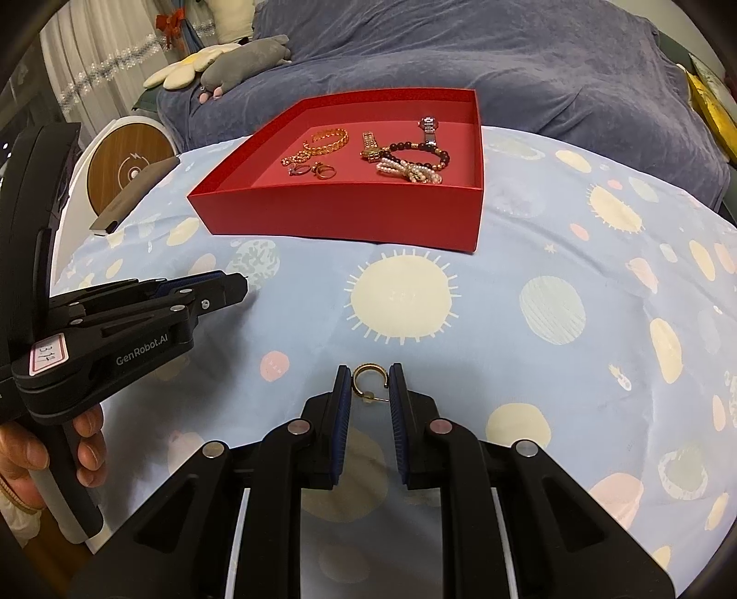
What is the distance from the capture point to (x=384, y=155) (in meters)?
0.263

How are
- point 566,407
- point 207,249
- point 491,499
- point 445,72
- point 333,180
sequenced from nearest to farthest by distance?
point 491,499 < point 566,407 < point 207,249 < point 333,180 < point 445,72

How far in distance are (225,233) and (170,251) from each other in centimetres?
8.1

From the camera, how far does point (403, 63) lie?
0.593 metres

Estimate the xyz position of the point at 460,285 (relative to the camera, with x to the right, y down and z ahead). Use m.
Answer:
(0.056, -0.008, 0.168)

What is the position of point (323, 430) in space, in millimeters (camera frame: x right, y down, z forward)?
(-14, 40, 79)

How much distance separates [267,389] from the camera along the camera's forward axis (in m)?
0.149

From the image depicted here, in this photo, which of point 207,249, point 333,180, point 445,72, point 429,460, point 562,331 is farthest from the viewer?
point 445,72

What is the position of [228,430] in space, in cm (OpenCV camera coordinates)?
(-8.1, 7.6, 13.7)

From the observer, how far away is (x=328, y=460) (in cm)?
6.8

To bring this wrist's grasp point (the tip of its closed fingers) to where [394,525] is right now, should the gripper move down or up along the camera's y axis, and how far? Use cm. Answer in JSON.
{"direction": "down", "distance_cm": 6.7}

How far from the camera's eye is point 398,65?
0.593m

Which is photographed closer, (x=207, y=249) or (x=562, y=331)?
(x=562, y=331)

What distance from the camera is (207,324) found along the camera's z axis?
7.20 inches

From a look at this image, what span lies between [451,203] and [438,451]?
0.420ft

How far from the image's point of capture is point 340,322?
167mm

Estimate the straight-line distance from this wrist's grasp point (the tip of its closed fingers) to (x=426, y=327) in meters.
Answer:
0.047

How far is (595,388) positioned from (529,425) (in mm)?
48

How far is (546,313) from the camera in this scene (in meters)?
0.147

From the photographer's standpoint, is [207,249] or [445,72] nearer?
[207,249]

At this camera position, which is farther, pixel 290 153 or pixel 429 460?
pixel 290 153

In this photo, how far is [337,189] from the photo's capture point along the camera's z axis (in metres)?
0.164

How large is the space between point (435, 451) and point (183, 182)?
0.477m

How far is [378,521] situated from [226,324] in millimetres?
155

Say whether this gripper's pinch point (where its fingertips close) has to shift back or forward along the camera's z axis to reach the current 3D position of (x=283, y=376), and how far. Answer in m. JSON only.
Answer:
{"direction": "forward", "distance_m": 0.024}

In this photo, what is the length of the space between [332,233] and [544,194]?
18.6cm

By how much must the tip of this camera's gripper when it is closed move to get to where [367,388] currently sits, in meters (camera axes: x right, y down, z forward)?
(-0.002, 0.009, 0.013)
